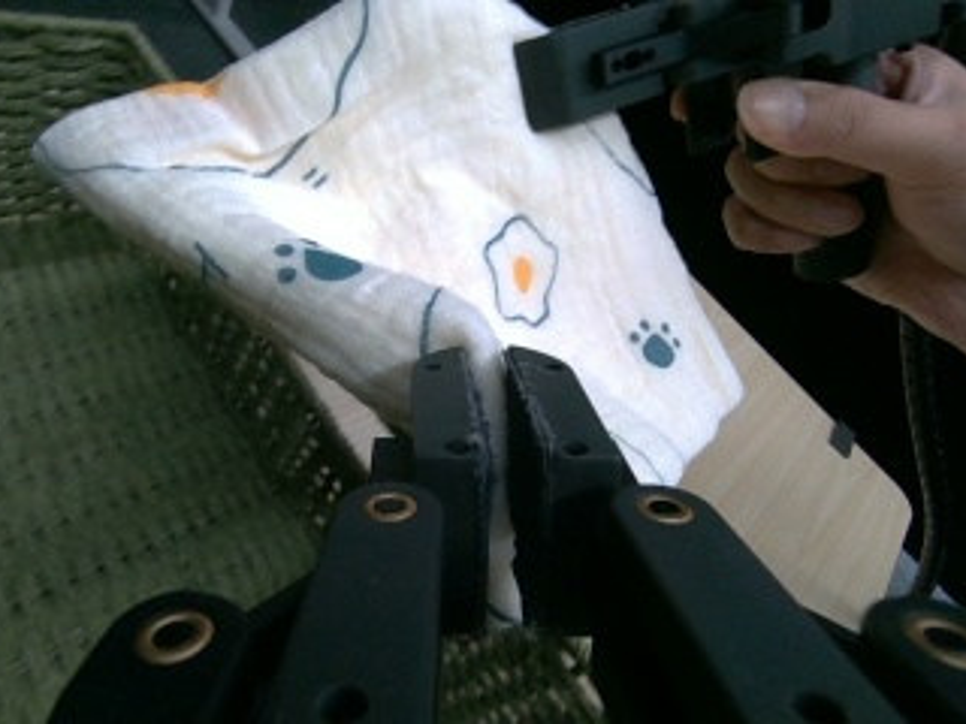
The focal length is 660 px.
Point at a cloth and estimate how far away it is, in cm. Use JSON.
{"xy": [342, 179], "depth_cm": 15.8}
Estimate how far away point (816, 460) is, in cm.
56.0
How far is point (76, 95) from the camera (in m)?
0.301
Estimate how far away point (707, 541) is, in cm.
6.2
